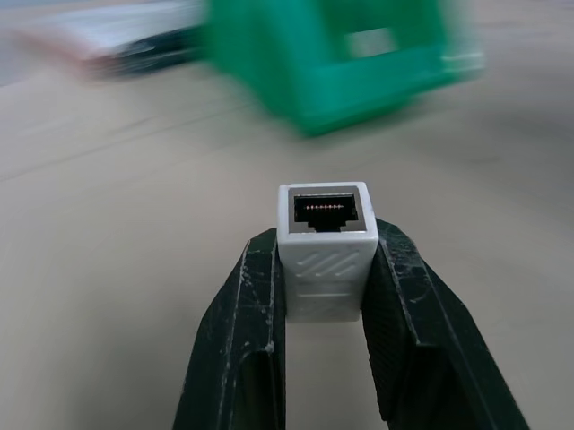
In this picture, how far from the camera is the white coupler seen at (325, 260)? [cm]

7.6 cm, roughly.

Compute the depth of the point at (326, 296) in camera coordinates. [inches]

3.3 in, roughly.

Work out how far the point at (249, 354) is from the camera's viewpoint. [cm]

Estimated at 5.8 cm.

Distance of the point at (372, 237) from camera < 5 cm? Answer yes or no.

No.

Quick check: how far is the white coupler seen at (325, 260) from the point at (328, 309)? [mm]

It comes to 17 mm.

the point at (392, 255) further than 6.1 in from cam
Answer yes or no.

No.

